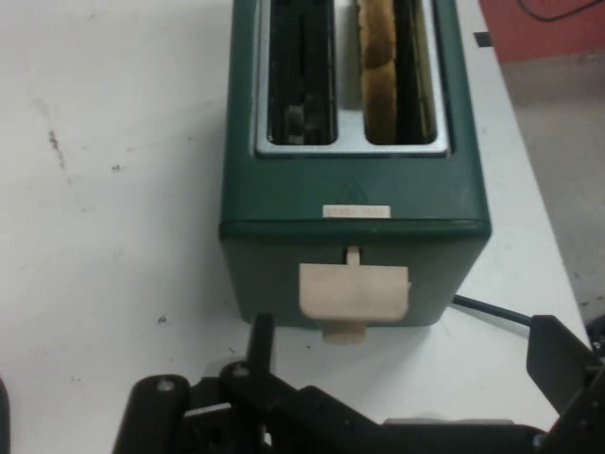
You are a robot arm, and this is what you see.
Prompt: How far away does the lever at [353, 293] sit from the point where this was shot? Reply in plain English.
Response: 0.271 m from the camera.

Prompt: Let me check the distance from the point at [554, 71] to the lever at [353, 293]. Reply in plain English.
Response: Roughly 1.212 m in a straight line.

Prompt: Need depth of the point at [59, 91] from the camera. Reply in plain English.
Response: That's 0.503 m.

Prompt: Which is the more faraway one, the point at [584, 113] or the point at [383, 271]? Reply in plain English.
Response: The point at [584, 113] is the more distant one.

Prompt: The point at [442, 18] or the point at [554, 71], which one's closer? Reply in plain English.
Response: It looks like the point at [442, 18] is nearer.

